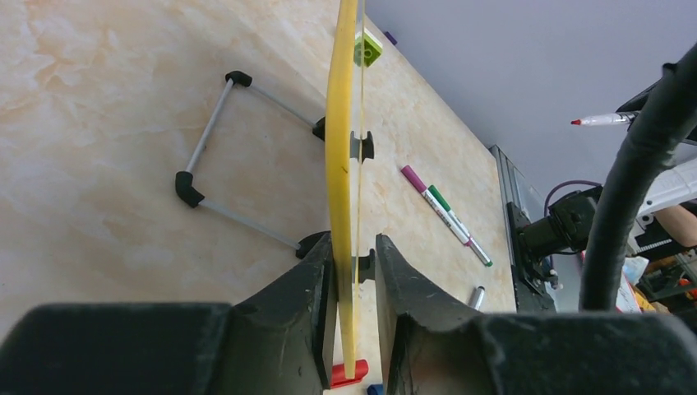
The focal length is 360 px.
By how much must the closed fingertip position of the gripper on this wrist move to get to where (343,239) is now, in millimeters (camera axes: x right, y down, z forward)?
(-3, -7, -46)

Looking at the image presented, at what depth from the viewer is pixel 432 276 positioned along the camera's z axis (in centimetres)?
39.7

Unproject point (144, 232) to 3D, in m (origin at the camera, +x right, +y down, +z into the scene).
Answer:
(-0.125, 0.021, 0.209)

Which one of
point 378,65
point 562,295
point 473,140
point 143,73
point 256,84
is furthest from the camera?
point 473,140

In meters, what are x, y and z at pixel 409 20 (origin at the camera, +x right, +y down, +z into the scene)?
(0.116, -0.371, 0.740)

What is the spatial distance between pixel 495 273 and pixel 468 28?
1.658 ft

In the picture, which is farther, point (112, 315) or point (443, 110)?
point (443, 110)

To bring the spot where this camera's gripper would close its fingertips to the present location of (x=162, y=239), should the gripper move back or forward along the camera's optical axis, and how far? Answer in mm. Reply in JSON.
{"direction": "forward", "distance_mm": 65}

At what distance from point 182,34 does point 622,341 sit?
371 millimetres

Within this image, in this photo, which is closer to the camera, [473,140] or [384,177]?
[384,177]

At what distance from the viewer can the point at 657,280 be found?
4.085 m

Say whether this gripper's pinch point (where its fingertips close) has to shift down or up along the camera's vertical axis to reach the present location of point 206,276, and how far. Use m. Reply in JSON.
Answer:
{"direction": "down", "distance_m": 0.030}

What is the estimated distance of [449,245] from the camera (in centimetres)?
46.0

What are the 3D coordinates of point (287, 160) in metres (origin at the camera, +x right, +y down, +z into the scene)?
(-0.062, -0.034, 0.327)

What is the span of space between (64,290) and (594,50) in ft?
2.896

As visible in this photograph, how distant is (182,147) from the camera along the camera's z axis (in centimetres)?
25.7

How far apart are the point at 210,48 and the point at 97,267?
9.10 inches

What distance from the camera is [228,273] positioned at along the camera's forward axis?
9.15 inches

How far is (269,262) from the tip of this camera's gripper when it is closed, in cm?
12.9

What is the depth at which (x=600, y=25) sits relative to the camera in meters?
0.672

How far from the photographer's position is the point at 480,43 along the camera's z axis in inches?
29.03

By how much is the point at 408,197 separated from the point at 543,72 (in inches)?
20.43

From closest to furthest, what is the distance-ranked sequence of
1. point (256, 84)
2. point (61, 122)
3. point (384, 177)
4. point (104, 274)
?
1. point (104, 274)
2. point (61, 122)
3. point (256, 84)
4. point (384, 177)

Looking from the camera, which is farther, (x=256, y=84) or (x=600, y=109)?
(x=600, y=109)

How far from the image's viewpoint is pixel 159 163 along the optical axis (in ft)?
0.779

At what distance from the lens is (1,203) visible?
6.70 inches

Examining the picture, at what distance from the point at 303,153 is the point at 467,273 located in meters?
0.263
